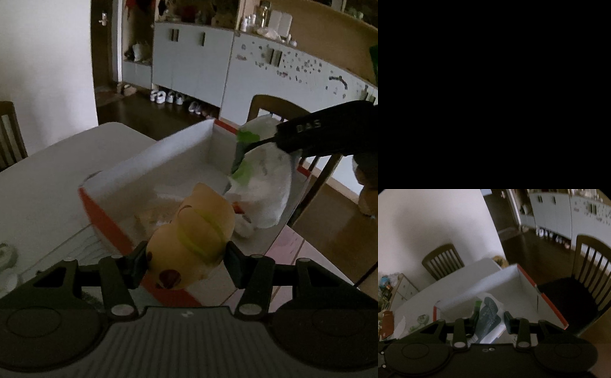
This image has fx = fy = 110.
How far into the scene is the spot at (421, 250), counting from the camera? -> Depth: 98 cm.
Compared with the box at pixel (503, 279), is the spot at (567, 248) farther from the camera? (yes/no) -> Yes
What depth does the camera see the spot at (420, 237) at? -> Close to 88 cm.
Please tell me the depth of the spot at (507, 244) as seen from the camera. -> I'd estimate 217 cm.
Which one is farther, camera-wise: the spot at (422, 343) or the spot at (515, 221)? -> My answer is the spot at (515, 221).
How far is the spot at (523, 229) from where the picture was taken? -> That's 229 cm.
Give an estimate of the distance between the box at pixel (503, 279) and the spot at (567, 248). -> Straight line: 189 cm.
